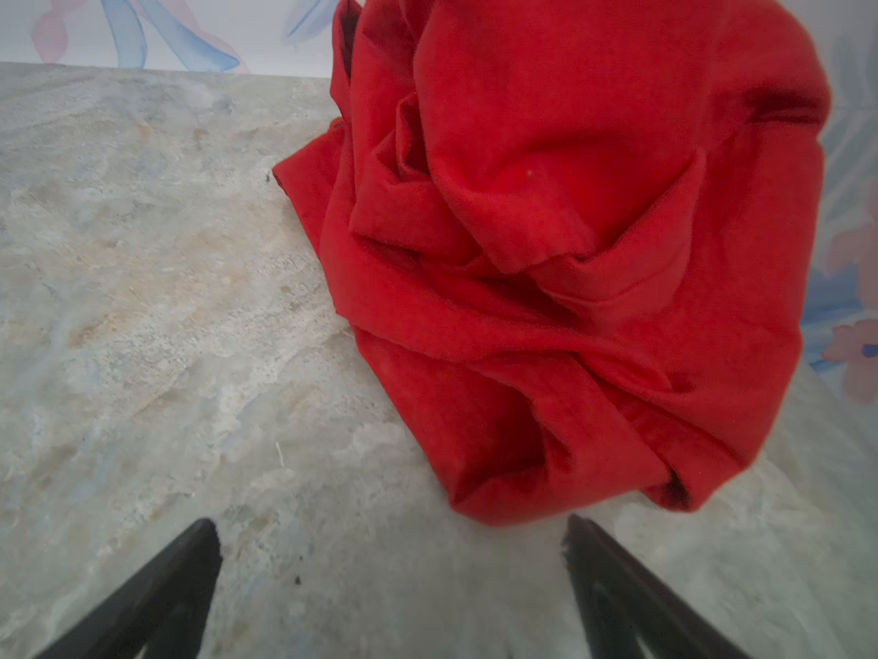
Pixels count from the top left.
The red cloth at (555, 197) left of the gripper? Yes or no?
no

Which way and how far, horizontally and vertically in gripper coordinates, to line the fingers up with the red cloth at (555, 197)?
4.6 centimeters right, 7.1 centimeters up

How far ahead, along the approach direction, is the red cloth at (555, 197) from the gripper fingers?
4.6 centimeters

